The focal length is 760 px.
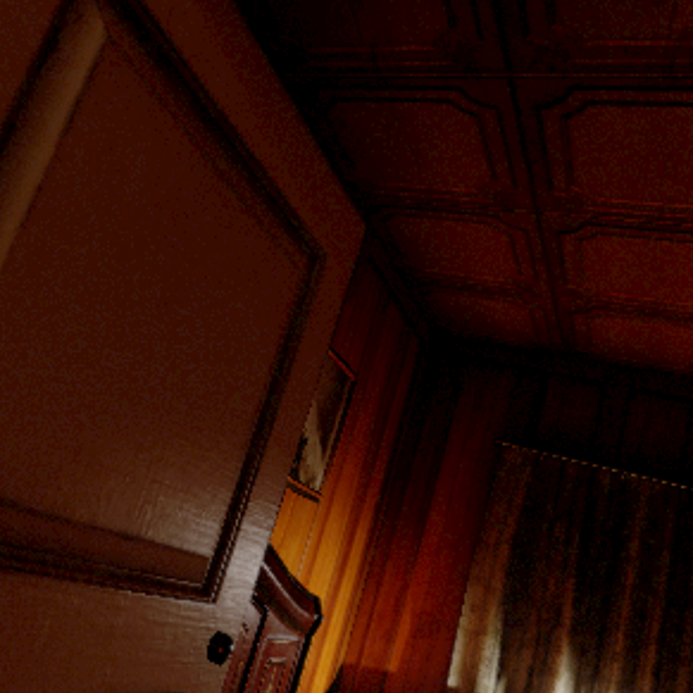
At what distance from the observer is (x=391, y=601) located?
4403 millimetres

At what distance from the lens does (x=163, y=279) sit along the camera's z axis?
1.05 metres

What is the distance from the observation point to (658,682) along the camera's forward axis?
12.7 ft

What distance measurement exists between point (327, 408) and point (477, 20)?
6.05 ft

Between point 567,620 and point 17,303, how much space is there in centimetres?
375

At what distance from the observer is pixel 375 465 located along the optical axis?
428 cm

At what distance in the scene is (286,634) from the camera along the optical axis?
85.7 inches

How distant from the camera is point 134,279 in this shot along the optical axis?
99cm

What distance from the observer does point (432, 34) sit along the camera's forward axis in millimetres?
2252

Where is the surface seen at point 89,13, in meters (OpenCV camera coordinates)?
(-0.30, -0.39, 0.84)

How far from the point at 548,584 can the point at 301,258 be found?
3113 millimetres

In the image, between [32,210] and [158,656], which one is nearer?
[32,210]

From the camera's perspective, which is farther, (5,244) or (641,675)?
(641,675)

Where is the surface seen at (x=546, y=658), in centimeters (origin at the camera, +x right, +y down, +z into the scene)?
(92, 148, 396)

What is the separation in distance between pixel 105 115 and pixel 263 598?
145 cm

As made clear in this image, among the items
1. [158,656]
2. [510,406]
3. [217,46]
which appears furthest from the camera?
[510,406]

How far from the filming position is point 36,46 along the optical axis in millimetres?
761

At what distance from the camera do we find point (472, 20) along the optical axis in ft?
7.08

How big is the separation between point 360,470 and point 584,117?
7.27ft

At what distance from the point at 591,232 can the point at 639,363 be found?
4.80ft

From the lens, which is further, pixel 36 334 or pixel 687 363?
pixel 687 363

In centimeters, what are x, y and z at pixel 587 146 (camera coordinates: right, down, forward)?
(76, -66, 260)

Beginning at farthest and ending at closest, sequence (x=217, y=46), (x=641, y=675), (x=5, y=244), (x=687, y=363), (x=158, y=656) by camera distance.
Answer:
1. (x=687, y=363)
2. (x=641, y=675)
3. (x=158, y=656)
4. (x=217, y=46)
5. (x=5, y=244)
